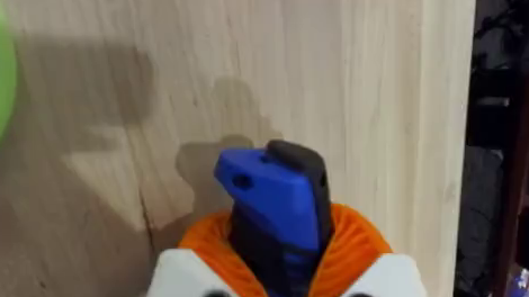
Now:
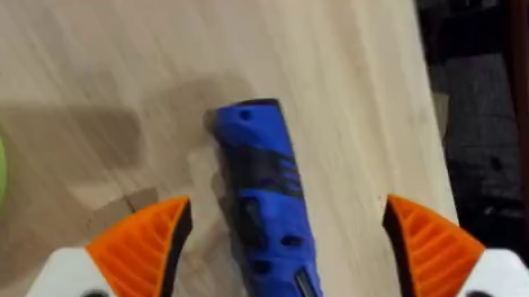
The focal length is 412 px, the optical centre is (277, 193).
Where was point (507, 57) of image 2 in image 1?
[506, 157]
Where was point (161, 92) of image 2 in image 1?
[217, 82]
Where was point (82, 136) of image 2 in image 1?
[114, 104]
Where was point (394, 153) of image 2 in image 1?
[416, 222]
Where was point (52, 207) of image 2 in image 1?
[48, 182]
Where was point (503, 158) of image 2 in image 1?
[470, 251]
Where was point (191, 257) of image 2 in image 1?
hidden
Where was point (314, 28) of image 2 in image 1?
[383, 68]
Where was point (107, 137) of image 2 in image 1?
[142, 115]
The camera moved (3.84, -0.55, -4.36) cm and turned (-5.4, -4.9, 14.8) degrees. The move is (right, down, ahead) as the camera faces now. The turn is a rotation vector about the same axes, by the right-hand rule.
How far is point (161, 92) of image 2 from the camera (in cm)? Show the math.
Same point in image 1: (217, 82)
Lens distortion: small
Without the rotation = (217, 82) rotated by (5.4, 4.9, -14.8) degrees = (219, 56)
Disparity in x = 219 - 161 = 58 px
Pixels from centre = 219 - 277 = -58 px
Depth = (focal length * move right - pixels from centre * move ahead) / disparity = (412 * 3.84 - (-58) * (-4.36)) / 58 = (1582.08 - 252.88) / 58 = 1329.2 / 58 = 22.9 cm
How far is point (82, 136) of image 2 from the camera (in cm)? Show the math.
Same point in image 1: (114, 104)
Lens distortion: small
Without the rotation = (114, 104) rotated by (5.4, 4.9, -14.8) degrees = (129, 106)
Disparity in x = 129 - 82 = 47 px
Pixels from centre = 129 - 277 = -148 px
Depth = (focal length * move right - pixels from centre * move ahead) / disparity = (412 * 3.84 - (-148) * (-4.36)) / 47 = (1582.08 - 645.28) / 47 = 936.8 / 47 = 19.9 cm
